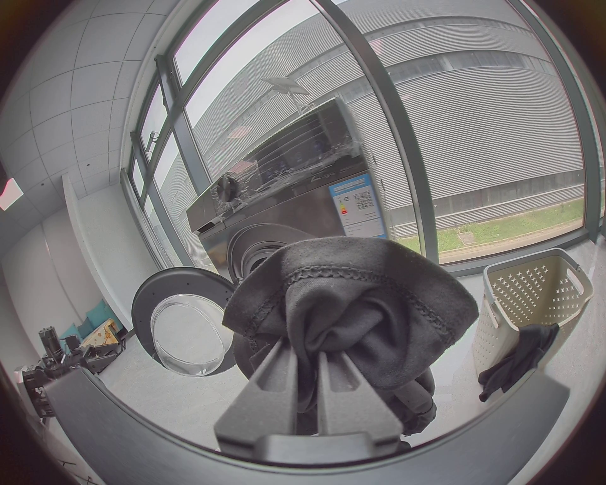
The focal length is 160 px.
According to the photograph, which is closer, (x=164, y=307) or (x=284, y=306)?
(x=284, y=306)

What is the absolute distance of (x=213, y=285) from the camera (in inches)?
19.11

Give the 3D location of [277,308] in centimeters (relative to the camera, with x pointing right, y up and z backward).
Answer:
(-1.2, -3.0, -7.1)

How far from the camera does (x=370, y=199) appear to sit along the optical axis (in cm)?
24.2

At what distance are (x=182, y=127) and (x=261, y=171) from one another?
1626 millimetres

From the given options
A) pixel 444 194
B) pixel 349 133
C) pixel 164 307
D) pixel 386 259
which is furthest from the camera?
pixel 444 194

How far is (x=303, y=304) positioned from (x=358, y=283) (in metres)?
0.024

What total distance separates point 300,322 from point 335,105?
0.280m

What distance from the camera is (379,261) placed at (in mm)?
65

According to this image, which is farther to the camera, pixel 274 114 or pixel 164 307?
pixel 274 114

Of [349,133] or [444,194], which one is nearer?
[349,133]

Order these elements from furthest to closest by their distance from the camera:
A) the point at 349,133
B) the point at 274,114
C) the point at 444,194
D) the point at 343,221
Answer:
the point at 274,114, the point at 444,194, the point at 343,221, the point at 349,133

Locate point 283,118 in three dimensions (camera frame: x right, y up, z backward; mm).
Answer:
(-117, 732, -830)

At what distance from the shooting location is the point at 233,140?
1.055m

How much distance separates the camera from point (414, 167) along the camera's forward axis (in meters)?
0.568

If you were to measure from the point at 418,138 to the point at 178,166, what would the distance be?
2.165 meters

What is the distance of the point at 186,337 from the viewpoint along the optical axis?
0.444 m

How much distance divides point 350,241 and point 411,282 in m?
0.032

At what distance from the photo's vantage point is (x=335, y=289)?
6.2 centimetres

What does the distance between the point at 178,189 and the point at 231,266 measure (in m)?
1.867

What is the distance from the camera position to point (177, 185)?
1626 mm

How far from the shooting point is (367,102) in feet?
1.999

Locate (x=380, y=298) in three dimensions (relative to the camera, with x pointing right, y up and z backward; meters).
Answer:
(0.033, -0.024, -0.065)
